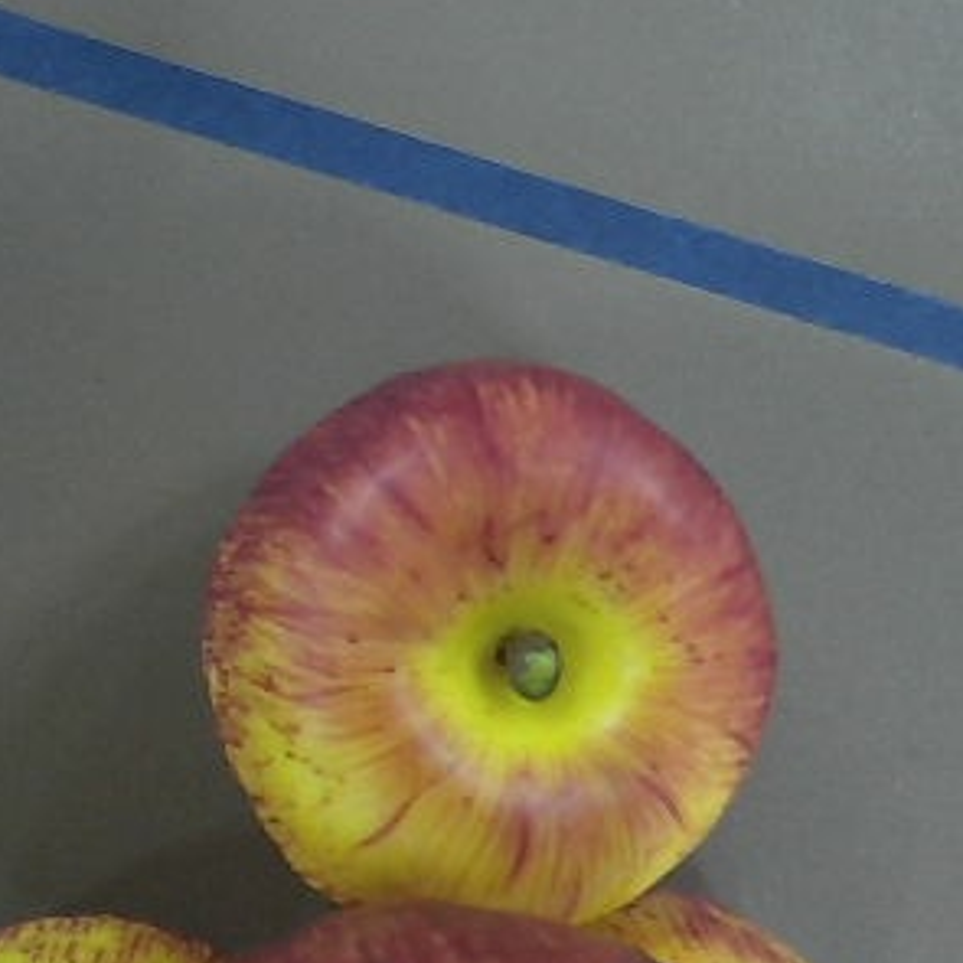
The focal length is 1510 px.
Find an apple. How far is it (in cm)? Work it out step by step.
Location: (491, 657)
Endpoints: (205, 612), (771, 660)
Size in pixels = √((771 − 205)² + (660 − 612)²) = 568 px
True size ≈ 6.9 cm
Depth = focal length × true size ÷ size in pixels = 1510 × 6.9 ÷ 568 = 18.3 cm
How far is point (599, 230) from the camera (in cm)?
23.6
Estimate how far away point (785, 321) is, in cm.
24.1
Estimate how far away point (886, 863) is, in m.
0.241
